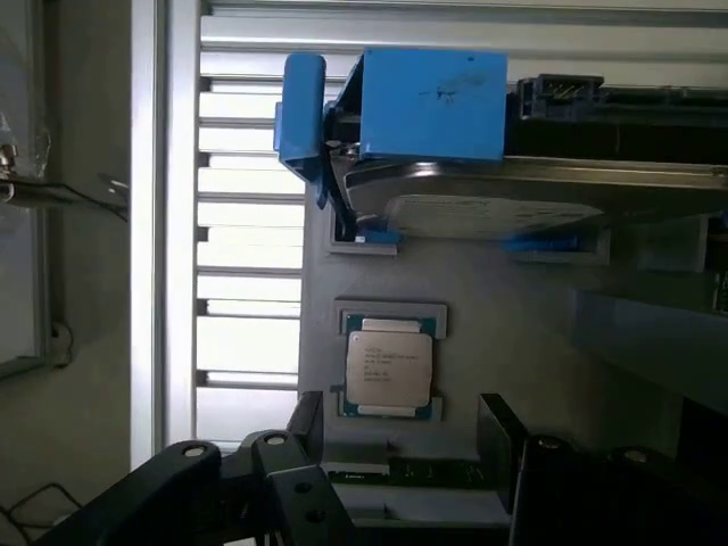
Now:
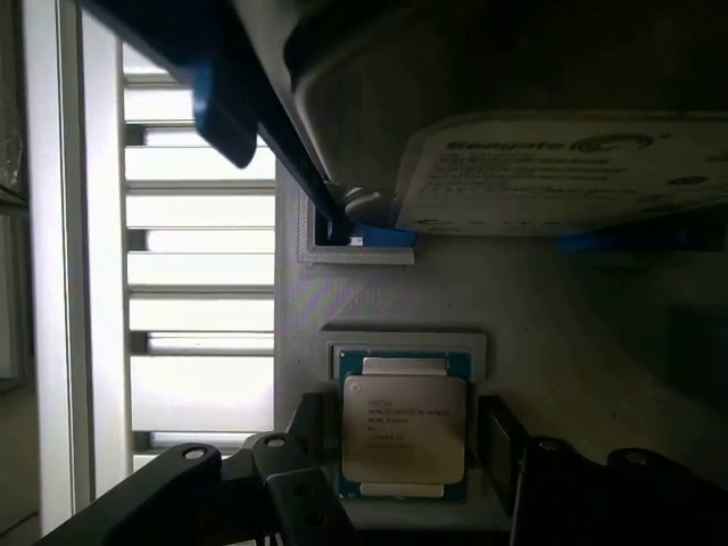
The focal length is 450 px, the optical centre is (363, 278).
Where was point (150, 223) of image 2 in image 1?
[215, 222]
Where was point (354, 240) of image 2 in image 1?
[359, 238]
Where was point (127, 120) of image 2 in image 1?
[200, 149]
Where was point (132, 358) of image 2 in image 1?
[198, 318]
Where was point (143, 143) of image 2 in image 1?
[210, 165]
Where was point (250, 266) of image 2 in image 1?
[285, 255]
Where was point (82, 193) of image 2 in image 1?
[165, 199]
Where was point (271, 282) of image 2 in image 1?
[300, 266]
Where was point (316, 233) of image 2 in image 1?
[335, 233]
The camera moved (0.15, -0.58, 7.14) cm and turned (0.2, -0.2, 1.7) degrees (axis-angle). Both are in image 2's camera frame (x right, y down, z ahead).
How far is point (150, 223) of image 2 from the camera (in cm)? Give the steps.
Same point in image 1: (215, 222)
Lens distortion: small
Corrected for the turn = (215, 222) rotated by (-0.2, 0.2, -1.7) degrees = (215, 228)
Shift in x = 215 - 150 = 65 px
Pixels from centre = 215 - 363 = -148 px
Depth = (focal length * move right - pixels from centre * move ahead) / shift = (450 * 0.15 - (-148) * 7.14) / 65 = (67.5 - (-1056.72)) / 65 = 1124.22 / 65 = 17.3 cm
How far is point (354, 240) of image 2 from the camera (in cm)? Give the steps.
Same point in image 1: (359, 238)
Lens distortion: small
Corrected for the turn = (359, 238) rotated by (-0.2, 0.2, -1.7) degrees = (359, 240)
Shift in x = 359 - 354 = 5 px, too small to triangulate
Depth ≈ 15.7 cm
